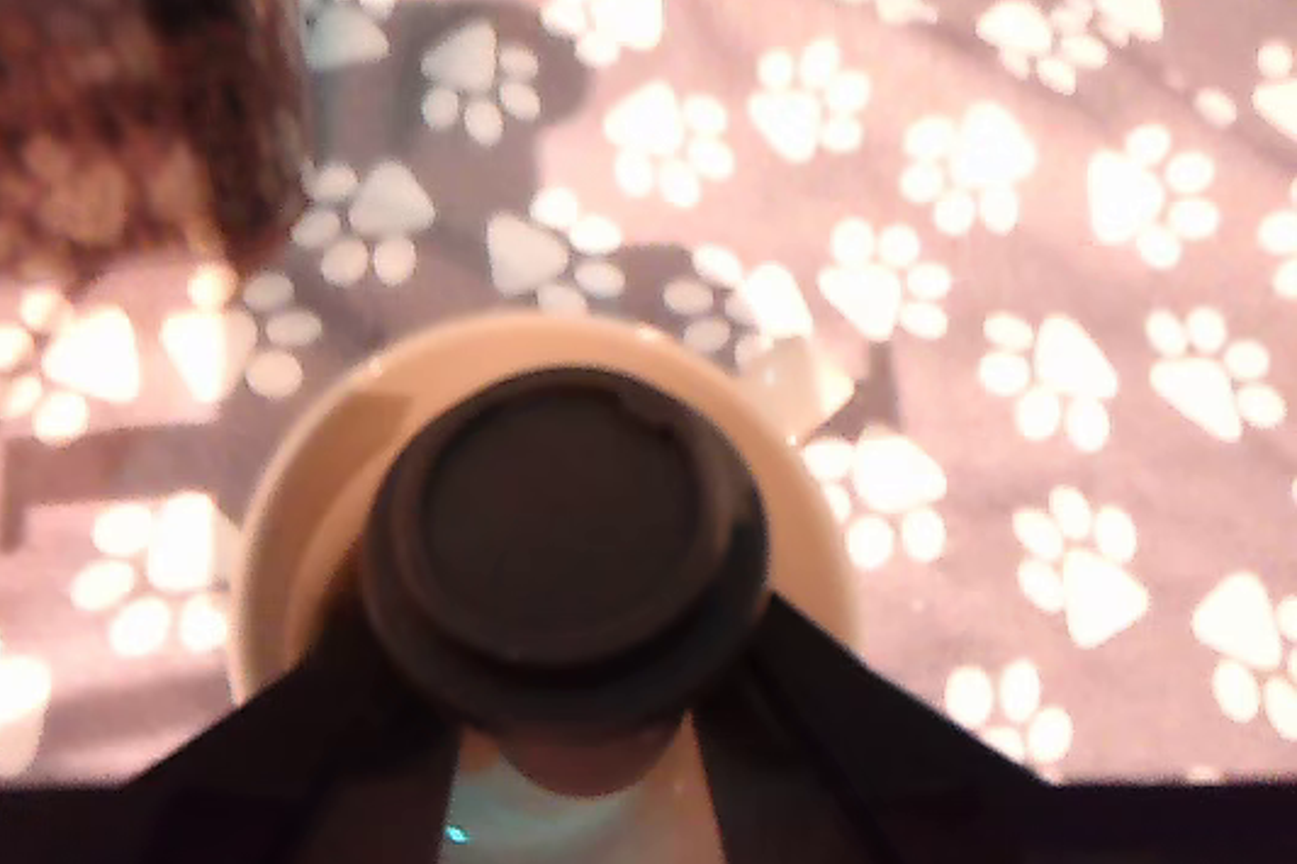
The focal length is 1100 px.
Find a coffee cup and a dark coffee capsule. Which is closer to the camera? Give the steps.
Coffee cup: at (288, 551), depth ≈ 15.3 cm
Dark coffee capsule: at (565, 551), depth ≈ 8.7 cm
Comparison: 8.7 < 15.3
Answer: dark coffee capsule
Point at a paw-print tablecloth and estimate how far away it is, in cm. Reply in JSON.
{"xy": [1003, 268], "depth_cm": 26.1}
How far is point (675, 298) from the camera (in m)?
0.249
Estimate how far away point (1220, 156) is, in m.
0.274
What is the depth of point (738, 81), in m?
0.275
